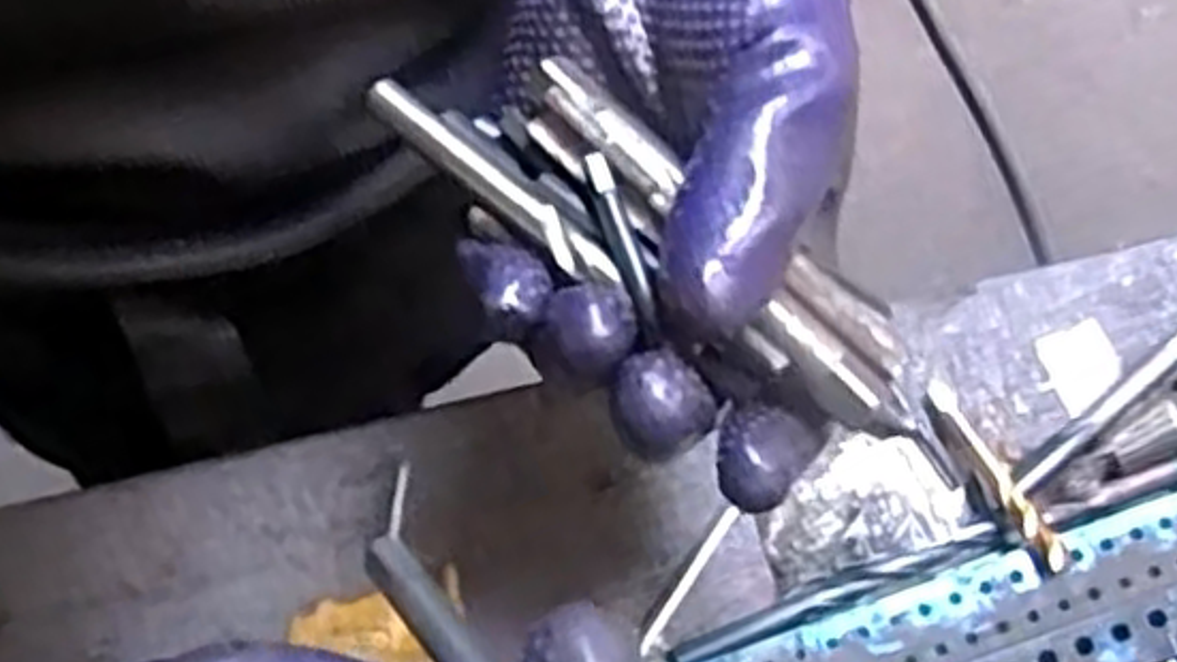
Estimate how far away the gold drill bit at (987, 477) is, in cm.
45.8
